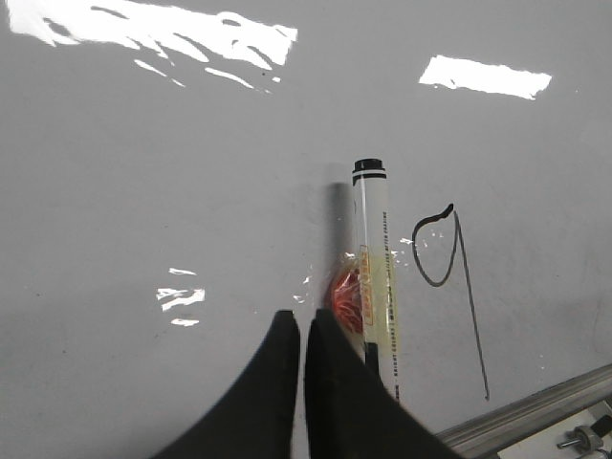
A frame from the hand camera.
Input: which of pixel (110, 227) and pixel (439, 424) does the camera see from farther away
Output: pixel (439, 424)
Input: Which is the closer of the two, pixel (129, 181) or pixel (281, 246)?
Output: pixel (129, 181)
Input: Report the depth value at pixel (191, 345). Measure in inches. Just the number.
Output: 7.4
Input: Which has the larger distance to the camera, pixel (14, 239) or pixel (340, 248)?
Output: pixel (340, 248)
Input: How far apart are pixel (191, 345) and pixel (340, 248) in real space, point to point? Measure in inches. Just the number.
Output: 3.3
